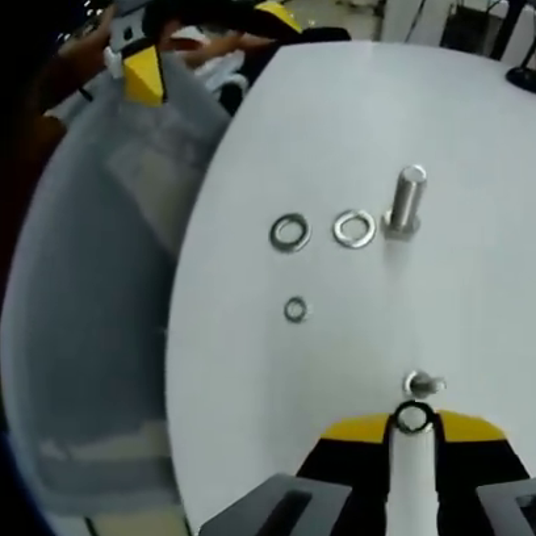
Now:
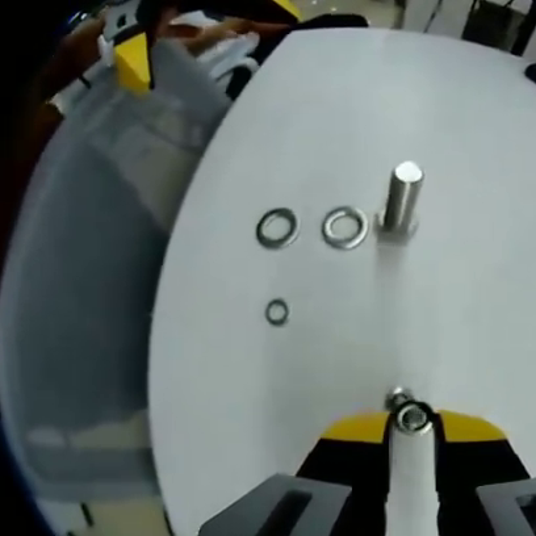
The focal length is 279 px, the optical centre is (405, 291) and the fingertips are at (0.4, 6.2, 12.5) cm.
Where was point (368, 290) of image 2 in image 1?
[377, 289]
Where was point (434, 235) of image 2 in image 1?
[436, 234]
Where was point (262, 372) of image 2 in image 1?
[281, 369]
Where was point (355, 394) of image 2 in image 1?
[364, 393]
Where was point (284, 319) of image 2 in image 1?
[301, 317]
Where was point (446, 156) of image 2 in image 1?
[440, 160]
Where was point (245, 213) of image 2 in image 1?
[256, 219]
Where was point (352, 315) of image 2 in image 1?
[365, 311]
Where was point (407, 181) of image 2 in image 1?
[414, 182]
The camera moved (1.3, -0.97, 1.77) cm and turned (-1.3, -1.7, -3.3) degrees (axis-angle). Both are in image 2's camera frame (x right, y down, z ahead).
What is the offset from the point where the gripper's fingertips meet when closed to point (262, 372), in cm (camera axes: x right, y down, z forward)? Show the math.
Match in image 1: (281, 369)
Lens distortion: too large to triangulate
Depth ≈ 16.8 cm
Right of the camera ≈ -9.9 cm
Down from the camera ≈ 5.6 cm
From the fingertips = (right, down, depth) - fingertips = (-9.9, 5.6, 16.8) - (0.4, 6.2, 12.5) = (-10.3, -0.6, 4.3) cm
If I closed now, would that point be between the fingertips? no
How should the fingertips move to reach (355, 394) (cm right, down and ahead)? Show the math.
Match in image 1: (364, 393)
Lens distortion: too large to triangulate
Depth ≈ 17.4 cm
Right of the camera ≈ -3.3 cm
Down from the camera ≈ 6.9 cm
From the fingertips = (right, down, depth) - fingertips = (-3.3, 6.9, 17.4) - (0.4, 6.2, 12.5) = (-3.7, 0.7, 4.9) cm
If I closed now, would that point be between the fingertips? no
